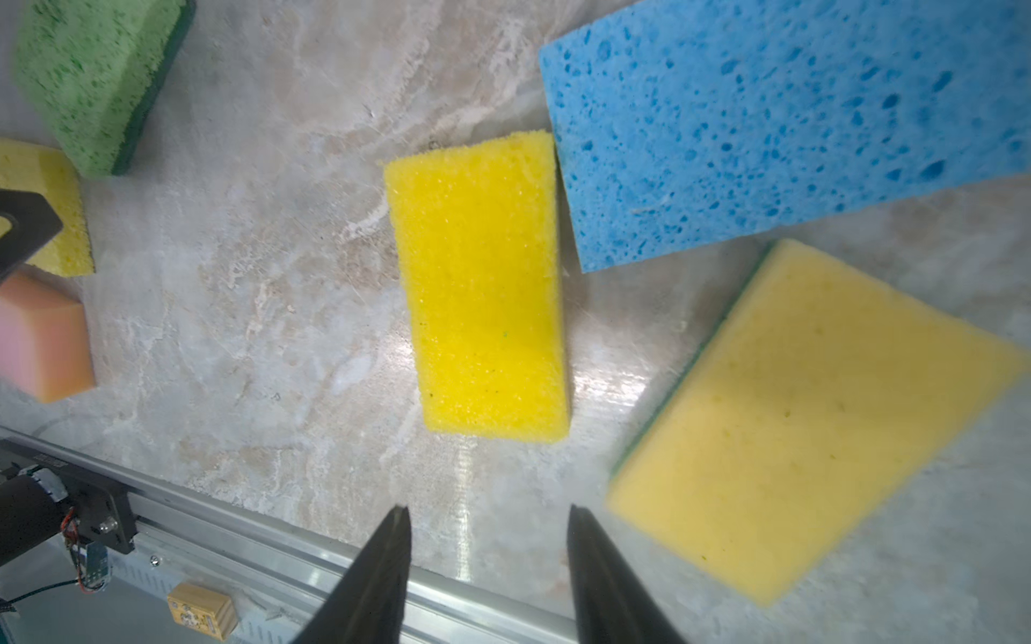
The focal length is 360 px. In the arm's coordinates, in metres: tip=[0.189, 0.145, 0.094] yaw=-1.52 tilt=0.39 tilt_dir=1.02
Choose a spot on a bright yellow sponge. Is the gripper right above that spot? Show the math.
Bright yellow sponge: at (482, 290)
Spot straight below the gripper: (533, 411)
Gap right in the picture: about -0.023 m
Gap up in the picture: about 0.047 m
Picture right, in the arm's axes = (cos(yaw), sin(yaw)) = (cos(-1.52), sin(-1.52)) = (0.051, -0.999)
Picture up, in the arm's axes = (-sin(yaw), cos(yaw)) = (0.999, 0.051)
Move = gap right * picture right + gap up * picture up = -0.023 * (0.051, -0.999) + 0.047 * (0.999, 0.051) = (0.046, 0.025) m
Goal = tip + move = (0.189, 0.145) + (0.046, 0.025) = (0.235, 0.170) m
Distance to move = sqrt(0.046^2 + 0.025^2) = 0.052 m
Lined up (within 0.02 m)? 0.052 >= 0.02, so no
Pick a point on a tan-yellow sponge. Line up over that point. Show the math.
Tan-yellow sponge: at (803, 412)
Spot straight below the gripper: (533, 411)
Gap right in the picture: about 0.092 m
Gap up in the picture: about 0.014 m
Picture right, in the arm's axes = (cos(yaw), sin(yaw)) = (cos(-1.52), sin(-1.52)) = (0.051, -0.999)
Picture up, in the arm's axes = (-sin(yaw), cos(yaw)) = (0.999, 0.051)
Move = gap right * picture right + gap up * picture up = 0.092 * (0.051, -0.999) + 0.014 * (0.999, 0.051) = (0.019, -0.091) m
Goal = tip + move = (0.189, 0.145) + (0.019, -0.091) = (0.208, 0.054) m
Distance to move = sqrt(0.019^2 + (-0.091)^2) = 0.093 m
Lined up before moving (within 0.02 m)? 0.093 >= 0.02, so no
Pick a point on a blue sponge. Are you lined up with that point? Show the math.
Blue sponge: at (782, 127)
Spot straight below the gripper: (533, 411)
Gap right in the picture: about 0.073 m
Gap up in the picture: about 0.098 m
Picture right, in the arm's axes = (cos(yaw), sin(yaw)) = (cos(-1.52), sin(-1.52)) = (0.051, -0.999)
Picture up, in the arm's axes = (-sin(yaw), cos(yaw)) = (0.999, 0.051)
Move = gap right * picture right + gap up * picture up = 0.073 * (0.051, -0.999) + 0.098 * (0.999, 0.051) = (0.102, -0.068) m
Goal = tip + move = (0.189, 0.145) + (0.102, -0.068) = (0.291, 0.077) m
Distance to move = sqrt(0.102^2 + (-0.068)^2) = 0.123 m
Lined up (within 0.02 m)? 0.123 >= 0.02, so no
